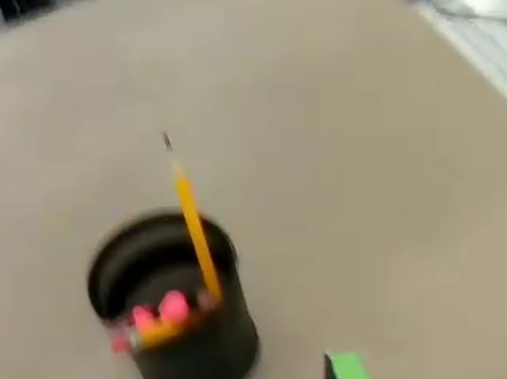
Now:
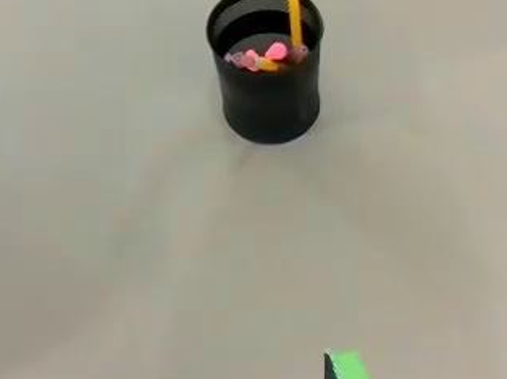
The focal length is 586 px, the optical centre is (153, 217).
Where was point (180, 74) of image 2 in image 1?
[86, 332]
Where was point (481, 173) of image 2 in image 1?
out of view
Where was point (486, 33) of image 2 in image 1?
[453, 197]
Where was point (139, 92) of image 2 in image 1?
[40, 360]
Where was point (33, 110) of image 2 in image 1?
out of view
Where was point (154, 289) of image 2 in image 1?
out of view
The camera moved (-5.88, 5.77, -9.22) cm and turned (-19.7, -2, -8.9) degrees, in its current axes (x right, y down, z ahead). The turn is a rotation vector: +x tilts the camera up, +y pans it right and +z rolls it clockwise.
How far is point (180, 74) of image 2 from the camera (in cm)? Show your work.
In image 1: (86, 332)
Lens distortion: small
Corrected for the turn = (86, 332) rotated by (19.7, 2, 8.9) degrees = (106, 119)
Shift in x = 106 - 180 = -74 px
Pixels from centre = 106 - 153 = -47 px
Depth = (focal length * move right - pixels from centre * move ahead) / shift = (586 * (-5.88) - (-47) * (-9.22)) / (-74) = (-3445.68 - 433.34) / (-74) = -3879.02 / (-74) = 52.4 cm
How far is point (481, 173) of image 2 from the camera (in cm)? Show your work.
In image 1: out of view, so can't triangulate
Depth by eye: about 41.7 cm
